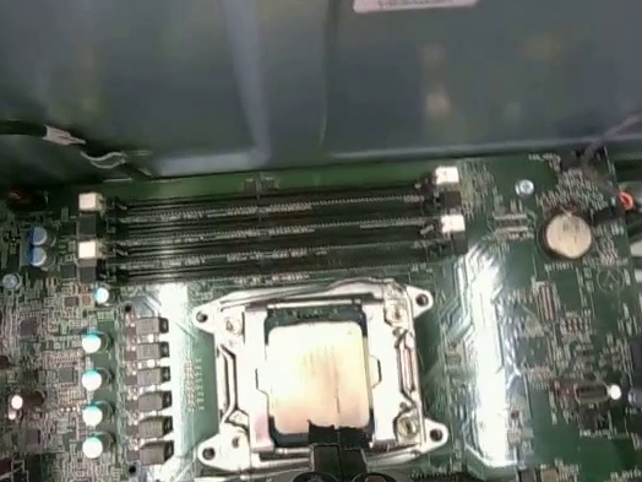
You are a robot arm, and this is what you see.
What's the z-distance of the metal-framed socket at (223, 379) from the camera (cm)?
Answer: roughly 19.9 cm
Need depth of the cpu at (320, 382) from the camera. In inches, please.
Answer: roughly 7.8 in
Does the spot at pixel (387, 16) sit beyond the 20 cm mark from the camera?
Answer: no
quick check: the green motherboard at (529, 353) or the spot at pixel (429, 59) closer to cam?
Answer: the spot at pixel (429, 59)
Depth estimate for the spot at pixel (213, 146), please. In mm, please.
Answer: roughly 201 mm
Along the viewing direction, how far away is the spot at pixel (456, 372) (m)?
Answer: roughly 0.208 m
